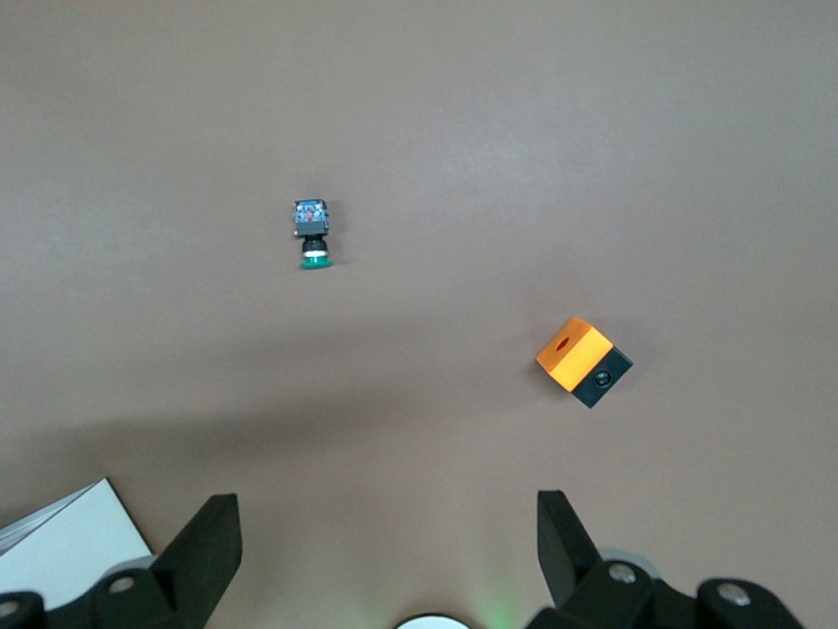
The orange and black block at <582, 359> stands 3.0 in high.
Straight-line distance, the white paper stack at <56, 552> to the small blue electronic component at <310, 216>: 18.5 in.
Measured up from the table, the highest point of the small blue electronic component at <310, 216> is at 1.1 in.
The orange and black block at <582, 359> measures 3.4 in across.
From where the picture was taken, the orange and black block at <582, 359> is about 22.2 in away.
